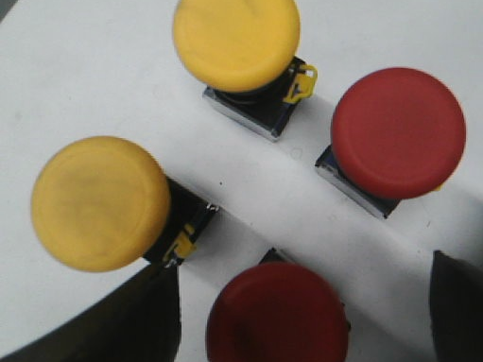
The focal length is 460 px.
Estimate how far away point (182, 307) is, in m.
0.200
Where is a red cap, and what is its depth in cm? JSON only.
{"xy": [398, 121], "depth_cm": 13.3}
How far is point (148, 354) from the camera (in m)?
0.095
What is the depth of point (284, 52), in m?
0.138
